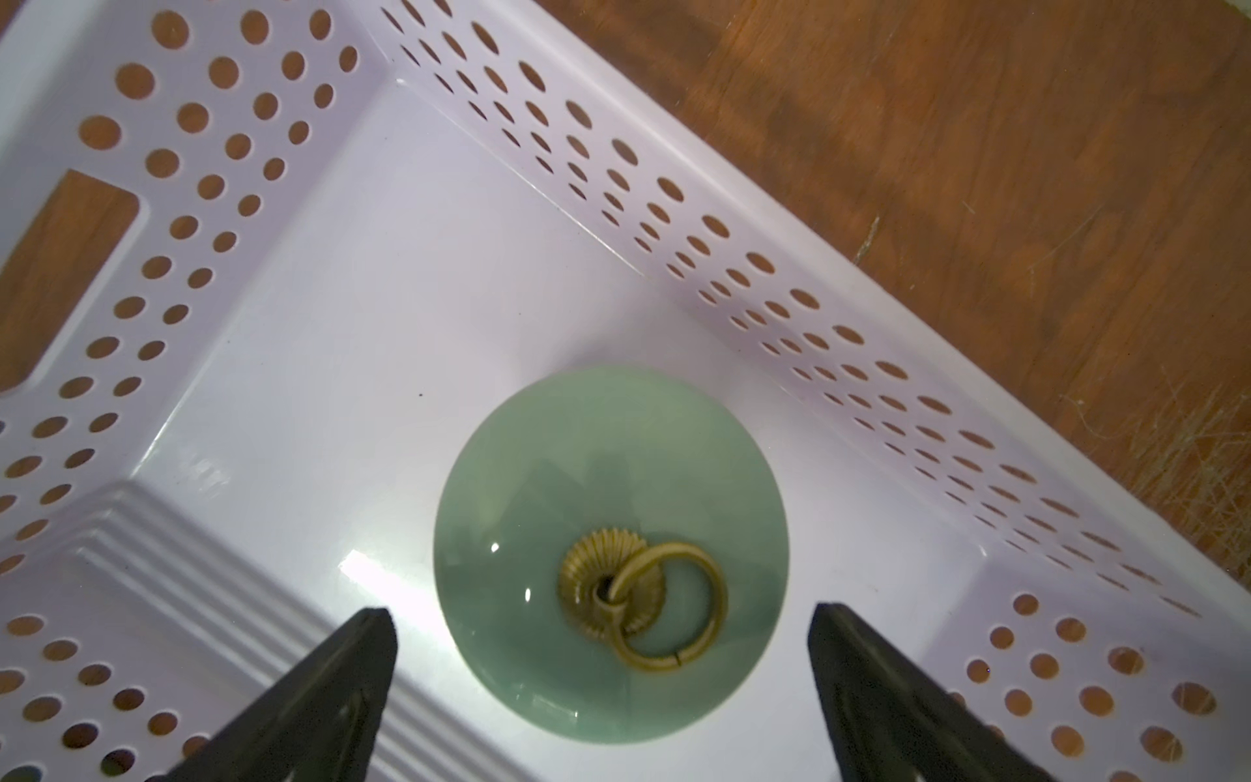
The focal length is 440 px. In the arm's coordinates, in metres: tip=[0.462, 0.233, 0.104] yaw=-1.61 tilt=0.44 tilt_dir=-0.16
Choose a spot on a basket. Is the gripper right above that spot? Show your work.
Basket: pixel (401, 177)
Going straight down, the gripper lands at: (608, 635)
Gap right in the image: about -0.077 m
Gap up in the image: about 0.124 m
Image right, in the arm's axes = (cos(yaw), sin(yaw)) = (cos(-1.61), sin(-1.61)) = (-0.039, -0.999)
Image up, in the arm's axes = (-sin(yaw), cos(yaw)) = (0.999, -0.039)
Move = gap right * image right + gap up * image up = -0.077 * (-0.039, -0.999) + 0.124 * (0.999, -0.039) = (0.127, 0.072) m
Target = tip + move = (0.462, 0.233) + (0.127, 0.072) = (0.589, 0.305) m
Distance to move = sqrt(0.127^2 + 0.072^2) = 0.146 m
Lined up (within 0.02 m)? 0.146 >= 0.02, so no
